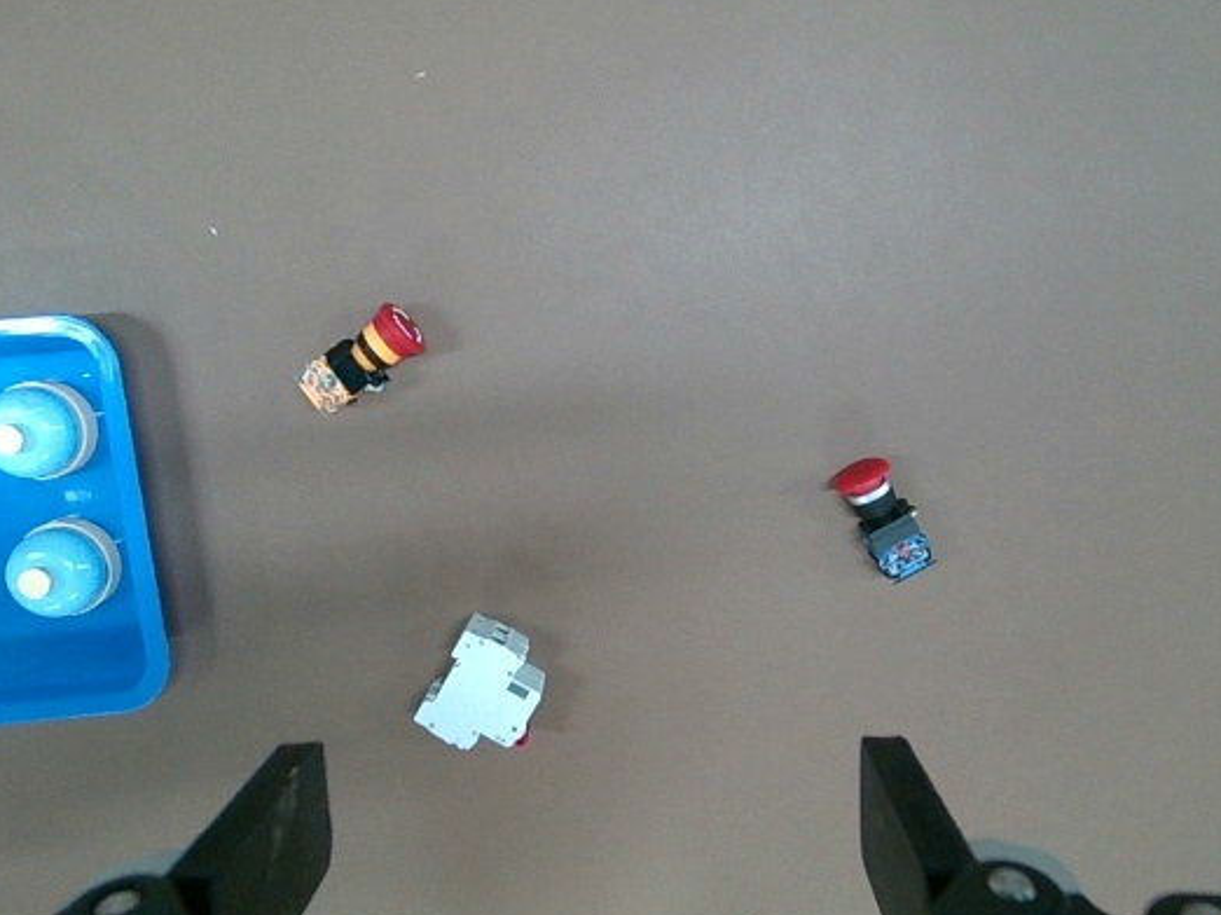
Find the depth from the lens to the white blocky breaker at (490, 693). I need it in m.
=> Approx. 0.596 m
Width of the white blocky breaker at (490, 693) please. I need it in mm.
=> Approx. 60 mm
